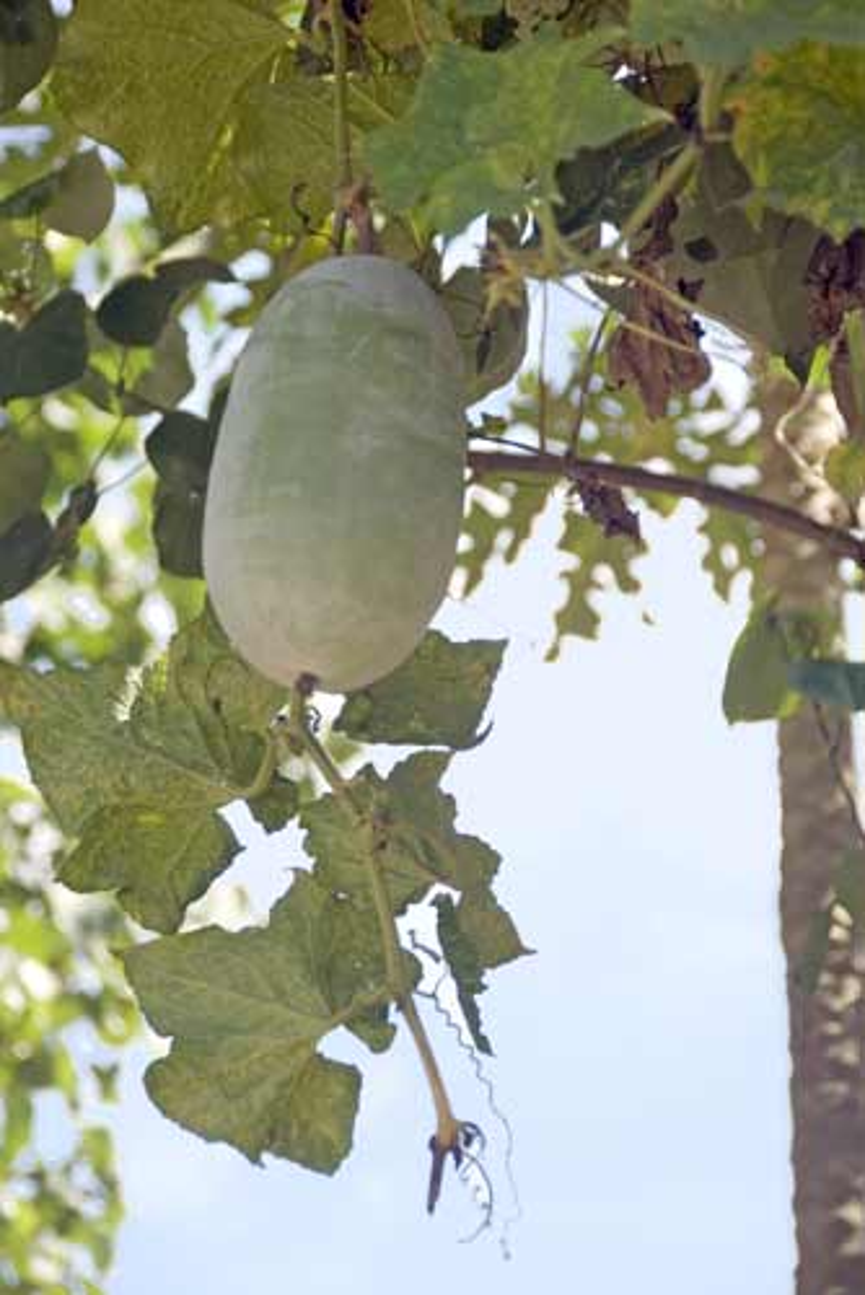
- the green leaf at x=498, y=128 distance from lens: 8 ft
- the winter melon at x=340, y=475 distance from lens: 9 ft
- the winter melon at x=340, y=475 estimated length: 1 ft
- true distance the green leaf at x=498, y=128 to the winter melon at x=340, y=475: 1 ft
